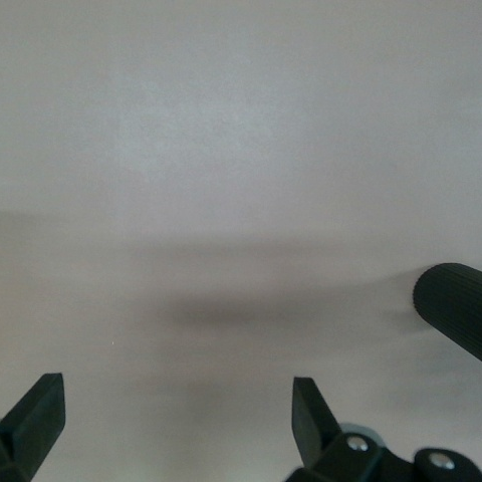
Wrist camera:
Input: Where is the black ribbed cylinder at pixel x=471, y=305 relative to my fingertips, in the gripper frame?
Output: 12.5 in to the right, 1.8 in down, 10.7 in forward
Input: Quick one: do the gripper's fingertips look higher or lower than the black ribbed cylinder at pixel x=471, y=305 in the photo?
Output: Lower
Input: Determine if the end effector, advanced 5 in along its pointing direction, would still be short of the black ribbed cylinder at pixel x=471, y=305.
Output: Yes
